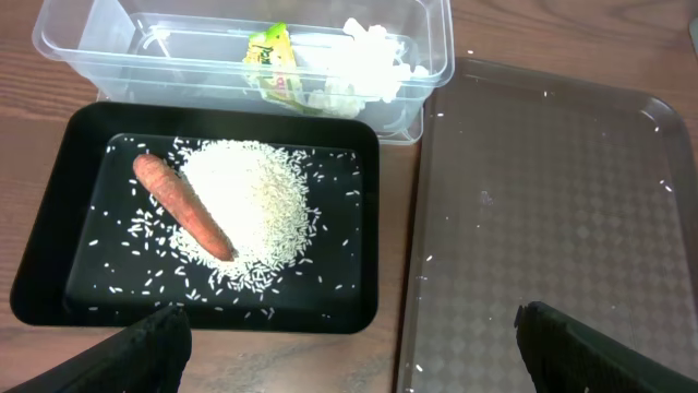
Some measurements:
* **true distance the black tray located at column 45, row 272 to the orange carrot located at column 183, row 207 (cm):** 11.4
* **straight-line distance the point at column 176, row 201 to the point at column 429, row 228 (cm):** 23.1
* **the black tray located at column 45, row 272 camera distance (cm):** 27.9
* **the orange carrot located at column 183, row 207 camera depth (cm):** 30.6
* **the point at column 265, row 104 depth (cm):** 32.7
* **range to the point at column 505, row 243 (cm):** 34.4
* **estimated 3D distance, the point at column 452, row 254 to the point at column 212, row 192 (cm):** 23.4
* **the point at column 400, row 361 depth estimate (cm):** 30.0
